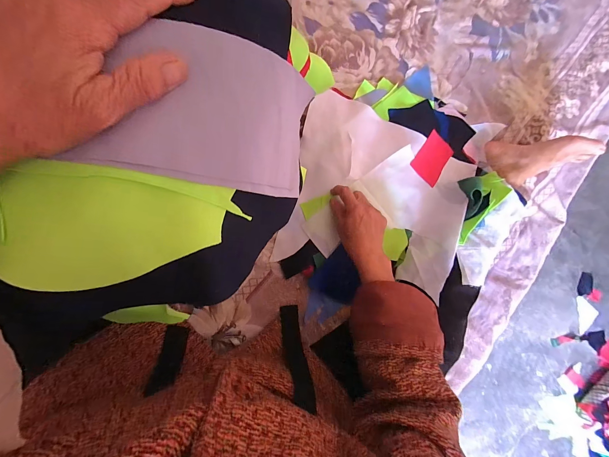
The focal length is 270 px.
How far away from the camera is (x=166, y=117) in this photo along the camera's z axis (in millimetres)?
171

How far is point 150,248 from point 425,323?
342mm

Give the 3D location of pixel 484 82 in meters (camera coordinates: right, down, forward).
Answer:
(0.380, -0.308, 0.568)

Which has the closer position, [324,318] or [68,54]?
[68,54]

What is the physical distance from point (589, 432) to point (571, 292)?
0.549 metres

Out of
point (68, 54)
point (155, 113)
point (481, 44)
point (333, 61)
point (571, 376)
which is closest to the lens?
point (68, 54)

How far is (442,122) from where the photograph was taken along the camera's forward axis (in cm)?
54.2

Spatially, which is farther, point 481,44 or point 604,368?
point 604,368

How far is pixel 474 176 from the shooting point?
511 mm

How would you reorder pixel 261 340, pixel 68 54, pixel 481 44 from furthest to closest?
pixel 481 44, pixel 261 340, pixel 68 54

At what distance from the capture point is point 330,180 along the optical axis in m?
0.477

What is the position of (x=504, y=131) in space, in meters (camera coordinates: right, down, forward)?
(0.411, -0.199, 0.554)

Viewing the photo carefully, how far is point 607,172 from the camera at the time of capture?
1.129m

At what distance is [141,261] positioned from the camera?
0.628 ft

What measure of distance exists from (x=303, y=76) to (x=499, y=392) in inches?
57.83

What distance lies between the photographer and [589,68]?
23.63 inches

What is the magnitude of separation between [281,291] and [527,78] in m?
0.696

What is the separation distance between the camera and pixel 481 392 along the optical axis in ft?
3.696

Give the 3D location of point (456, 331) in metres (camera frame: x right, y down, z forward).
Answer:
(0.240, 0.163, 0.425)

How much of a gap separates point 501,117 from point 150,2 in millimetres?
644

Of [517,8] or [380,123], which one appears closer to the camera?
[380,123]

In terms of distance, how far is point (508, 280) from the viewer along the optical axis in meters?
0.556

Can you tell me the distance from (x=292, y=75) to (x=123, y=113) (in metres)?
0.125
